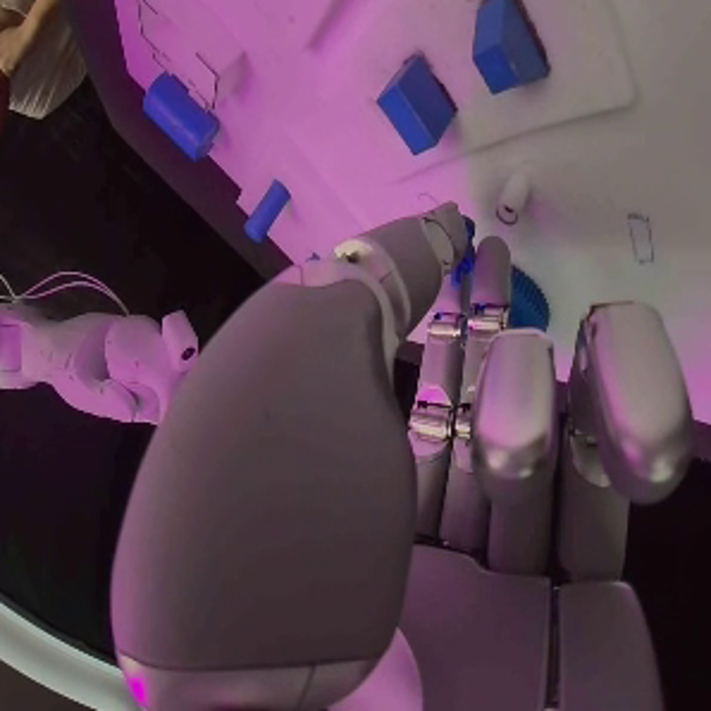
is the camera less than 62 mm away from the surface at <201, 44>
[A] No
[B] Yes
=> [A]
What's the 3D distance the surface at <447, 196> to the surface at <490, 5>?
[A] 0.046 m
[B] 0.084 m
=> [B]
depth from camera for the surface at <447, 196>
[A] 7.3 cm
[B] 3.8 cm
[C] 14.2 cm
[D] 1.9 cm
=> [C]
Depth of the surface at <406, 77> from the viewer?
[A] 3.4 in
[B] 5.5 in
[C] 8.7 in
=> [A]
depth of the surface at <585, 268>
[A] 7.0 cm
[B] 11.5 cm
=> [B]
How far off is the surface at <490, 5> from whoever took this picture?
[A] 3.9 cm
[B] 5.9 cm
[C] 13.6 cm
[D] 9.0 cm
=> [B]
